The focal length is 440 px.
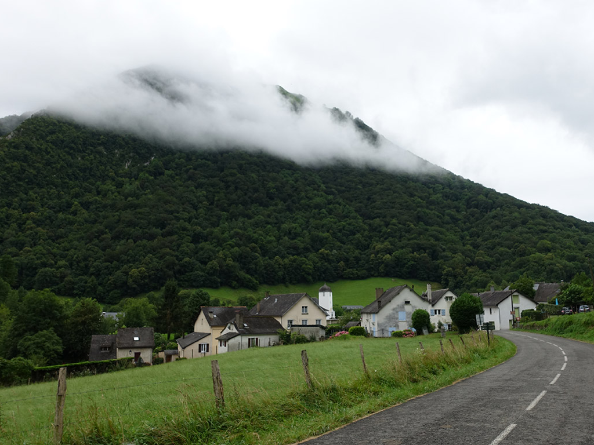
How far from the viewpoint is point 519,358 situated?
70.9 feet

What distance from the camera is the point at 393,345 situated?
3914 cm

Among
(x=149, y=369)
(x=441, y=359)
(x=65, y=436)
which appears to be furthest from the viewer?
(x=149, y=369)

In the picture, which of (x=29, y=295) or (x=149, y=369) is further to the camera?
(x=29, y=295)

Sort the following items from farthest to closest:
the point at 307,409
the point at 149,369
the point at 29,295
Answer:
the point at 29,295, the point at 149,369, the point at 307,409

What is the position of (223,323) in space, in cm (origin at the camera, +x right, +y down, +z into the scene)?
(-1087, 1506, 6675)

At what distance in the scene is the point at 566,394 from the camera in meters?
11.0

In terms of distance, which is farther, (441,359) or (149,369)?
(149,369)

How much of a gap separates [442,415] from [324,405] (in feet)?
9.25

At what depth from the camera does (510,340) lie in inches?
1360

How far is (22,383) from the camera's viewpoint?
39482 millimetres

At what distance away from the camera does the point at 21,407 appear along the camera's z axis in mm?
19323

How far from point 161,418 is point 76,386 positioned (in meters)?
22.7

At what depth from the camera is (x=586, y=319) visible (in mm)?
36061

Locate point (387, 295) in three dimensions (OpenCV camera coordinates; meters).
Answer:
(12.96, 10.50, 62.54)

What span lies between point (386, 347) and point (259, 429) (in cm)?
3042

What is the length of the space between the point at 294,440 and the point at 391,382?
20.0 feet

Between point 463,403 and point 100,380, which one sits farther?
point 100,380

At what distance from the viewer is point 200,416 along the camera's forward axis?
8.93m

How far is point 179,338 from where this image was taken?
7164 centimetres

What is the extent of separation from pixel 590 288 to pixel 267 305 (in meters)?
47.1

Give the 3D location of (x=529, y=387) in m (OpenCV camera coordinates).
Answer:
(6.64, 4.72, 12.32)

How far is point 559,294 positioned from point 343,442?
7760 cm
